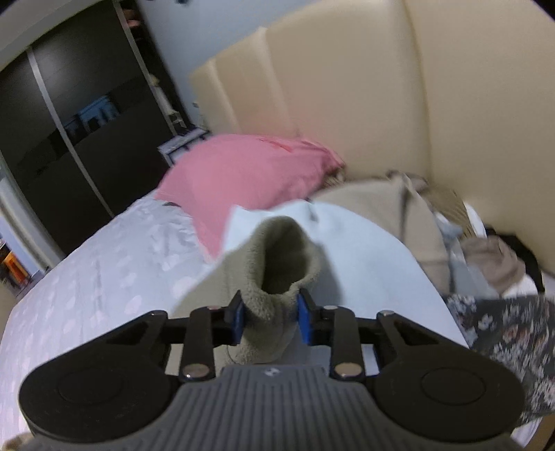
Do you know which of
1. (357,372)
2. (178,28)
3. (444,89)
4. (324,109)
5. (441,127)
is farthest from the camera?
(178,28)

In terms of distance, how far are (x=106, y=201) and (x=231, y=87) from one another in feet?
5.67

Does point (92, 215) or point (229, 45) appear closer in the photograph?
point (229, 45)

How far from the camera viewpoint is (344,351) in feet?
0.22

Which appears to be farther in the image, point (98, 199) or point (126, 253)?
point (98, 199)

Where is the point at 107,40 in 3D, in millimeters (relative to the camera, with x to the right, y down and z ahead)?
(-1440, -1655, 1392)

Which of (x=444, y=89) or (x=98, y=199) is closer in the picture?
(x=444, y=89)

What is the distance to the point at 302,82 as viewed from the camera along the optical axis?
607mm

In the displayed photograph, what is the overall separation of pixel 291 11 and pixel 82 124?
6.599 feet

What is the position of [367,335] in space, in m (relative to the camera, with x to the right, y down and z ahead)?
(0.033, 0.037, 0.084)

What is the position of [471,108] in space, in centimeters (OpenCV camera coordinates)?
(32.9, -20.8, 30.0)

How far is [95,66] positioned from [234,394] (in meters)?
2.52

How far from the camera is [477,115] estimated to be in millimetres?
299

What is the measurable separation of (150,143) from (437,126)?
7.351ft

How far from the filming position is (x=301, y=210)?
0.949 ft

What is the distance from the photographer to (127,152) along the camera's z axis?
6.364 feet

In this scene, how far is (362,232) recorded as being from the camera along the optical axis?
0.779ft

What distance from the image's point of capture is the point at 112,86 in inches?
64.05

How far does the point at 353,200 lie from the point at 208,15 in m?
1.22

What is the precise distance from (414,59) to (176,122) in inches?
86.78

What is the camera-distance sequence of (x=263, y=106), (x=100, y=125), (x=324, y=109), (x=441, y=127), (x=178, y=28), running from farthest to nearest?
(x=100, y=125), (x=178, y=28), (x=263, y=106), (x=324, y=109), (x=441, y=127)

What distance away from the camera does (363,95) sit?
18.99 inches

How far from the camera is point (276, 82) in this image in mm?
692
